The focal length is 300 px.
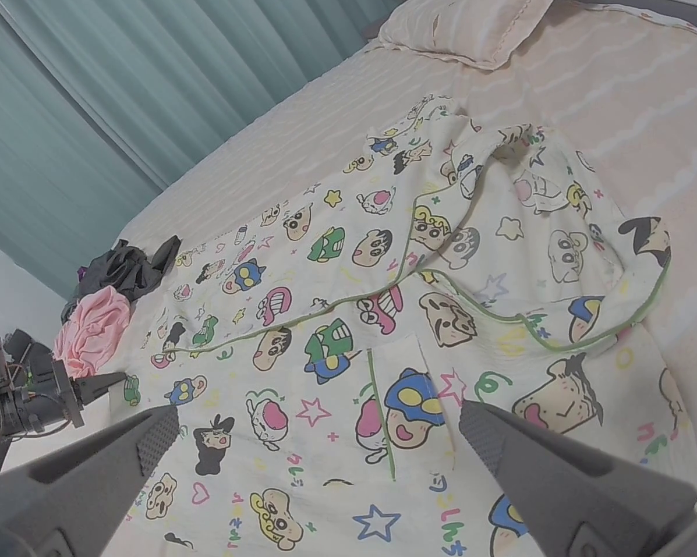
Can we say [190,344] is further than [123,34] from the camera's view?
No

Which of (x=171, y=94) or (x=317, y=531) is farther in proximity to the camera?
(x=171, y=94)

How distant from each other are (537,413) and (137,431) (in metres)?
0.156

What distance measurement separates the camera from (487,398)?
0.465 ft

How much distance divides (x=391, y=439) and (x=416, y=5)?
1012 millimetres

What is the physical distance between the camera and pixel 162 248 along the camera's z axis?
23.17 inches

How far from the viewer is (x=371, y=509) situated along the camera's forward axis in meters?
0.154

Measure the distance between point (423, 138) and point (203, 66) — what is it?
144.6 centimetres

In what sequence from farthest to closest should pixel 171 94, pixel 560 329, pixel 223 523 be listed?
pixel 171 94
pixel 223 523
pixel 560 329

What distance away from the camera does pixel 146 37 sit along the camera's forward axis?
99.2 cm

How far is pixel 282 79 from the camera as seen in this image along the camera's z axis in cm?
131.0

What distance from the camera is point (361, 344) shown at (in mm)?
232

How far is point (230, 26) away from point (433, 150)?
146.0cm

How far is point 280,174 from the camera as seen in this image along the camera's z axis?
1.805 ft

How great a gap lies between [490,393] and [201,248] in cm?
51.0

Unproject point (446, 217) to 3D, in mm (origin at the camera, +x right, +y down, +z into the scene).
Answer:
(86, -52, 255)

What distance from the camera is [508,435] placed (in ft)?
0.243

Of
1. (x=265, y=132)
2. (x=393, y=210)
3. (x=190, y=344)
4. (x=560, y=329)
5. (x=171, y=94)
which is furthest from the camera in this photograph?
(x=171, y=94)

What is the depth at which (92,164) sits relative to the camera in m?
1.312

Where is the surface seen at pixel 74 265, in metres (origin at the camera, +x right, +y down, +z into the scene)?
(-2.026, -0.073, 1.688)

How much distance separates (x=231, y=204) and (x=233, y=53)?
3.737ft

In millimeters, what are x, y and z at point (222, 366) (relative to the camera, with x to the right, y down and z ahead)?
(-129, 94, 290)

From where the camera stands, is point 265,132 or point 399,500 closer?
point 399,500
